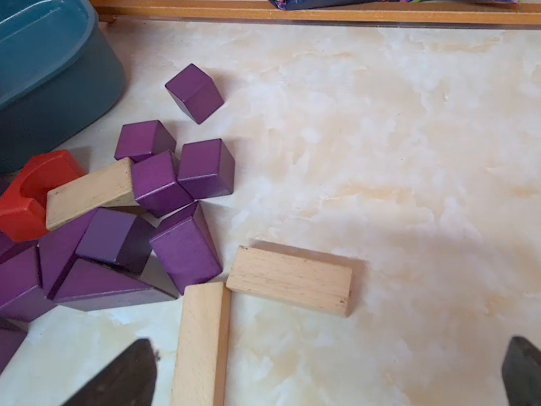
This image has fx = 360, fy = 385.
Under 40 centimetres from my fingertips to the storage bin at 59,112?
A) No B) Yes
B
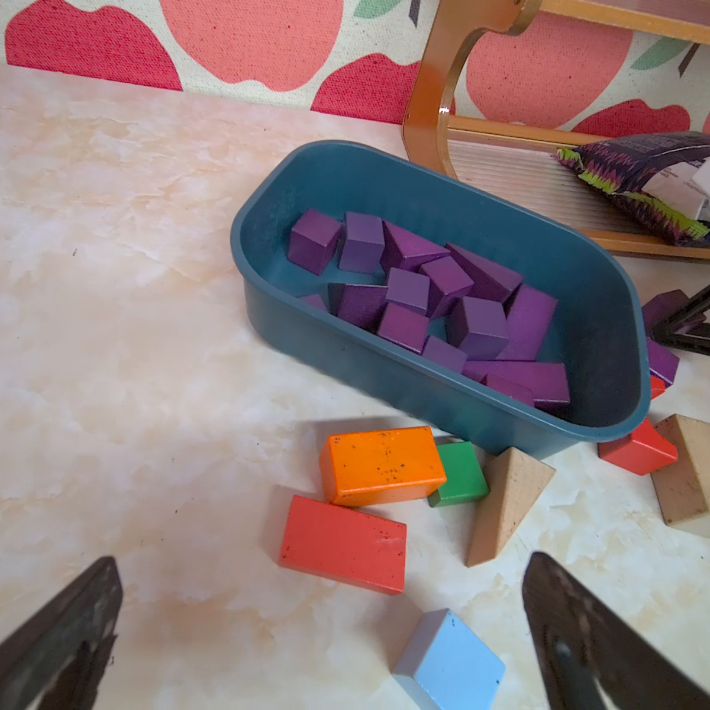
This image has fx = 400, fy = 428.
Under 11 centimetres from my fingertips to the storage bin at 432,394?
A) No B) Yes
A
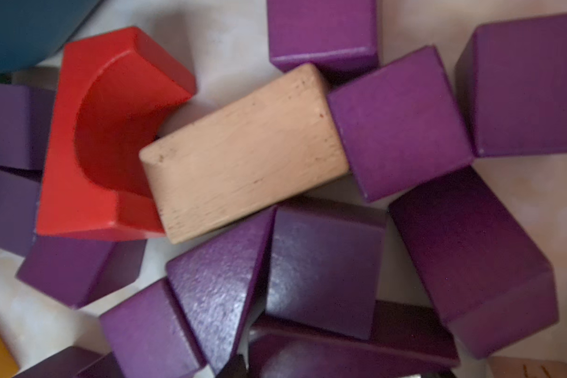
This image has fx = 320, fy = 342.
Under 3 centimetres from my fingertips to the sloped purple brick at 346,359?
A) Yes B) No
A
